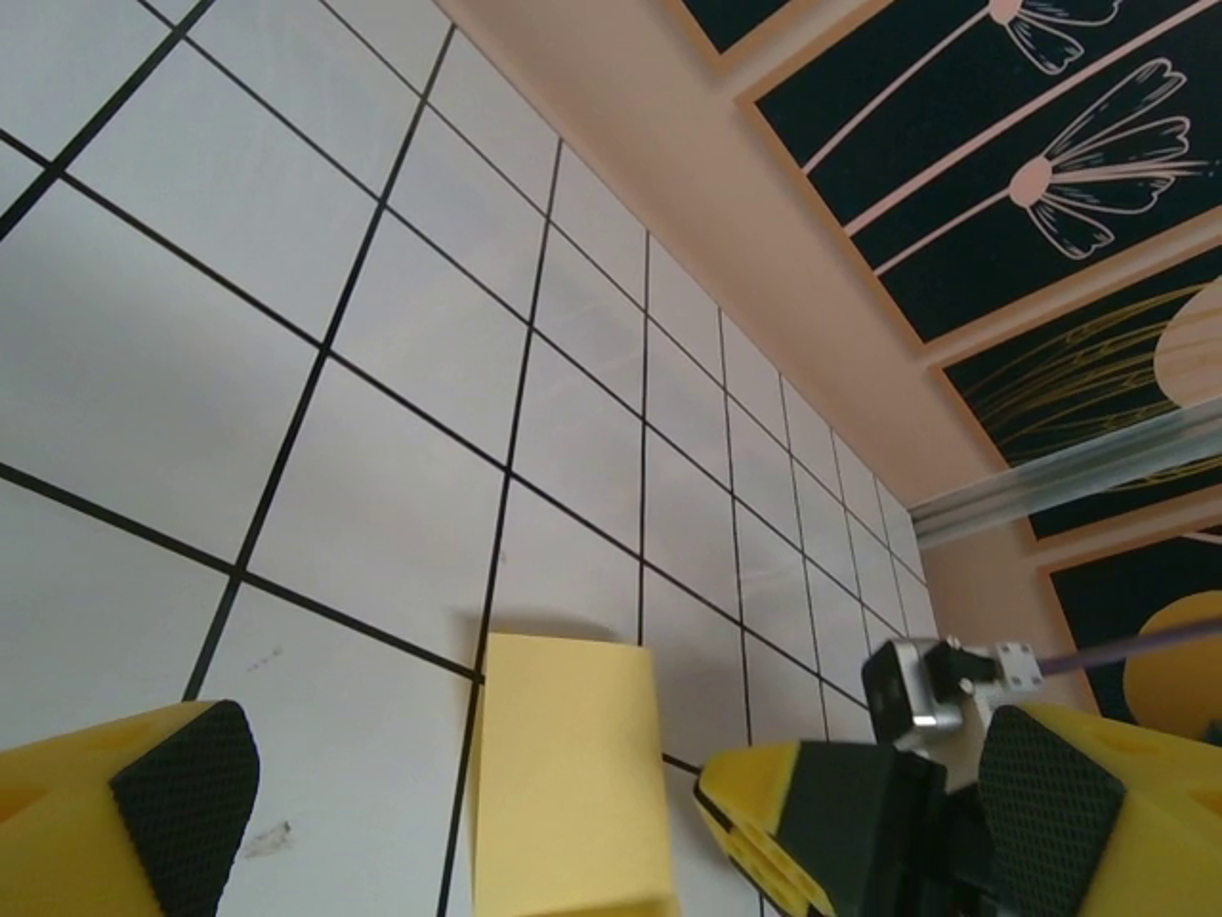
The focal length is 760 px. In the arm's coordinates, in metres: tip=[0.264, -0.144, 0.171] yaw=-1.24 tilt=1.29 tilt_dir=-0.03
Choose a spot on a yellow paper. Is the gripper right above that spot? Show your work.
Yellow paper: pixel (569, 826)
Where the gripper would land: (78, 875)
Gap right in the image ≈ 0.151 m
Gap up in the image ≈ 0.034 m
Image right, in the arm's axes = (cos(yaw), sin(yaw)) = (cos(-1.24), sin(-1.24)) = (0.325, -0.946)
Image up, in the arm's axes = (-sin(yaw), cos(yaw)) = (0.946, 0.325)
Move = gap right * image right + gap up * image up = 0.151 * (0.325, -0.946) + 0.034 * (0.946, 0.325) = (0.081, -0.132) m
Target = tip + move = (0.264, -0.144) + (0.081, -0.132) = (0.345, -0.276) m
Distance to move = sqrt(0.081^2 + (-0.132)^2) = 0.155 m
Lined up (within 0.02 m)? 0.155 >= 0.02, so no
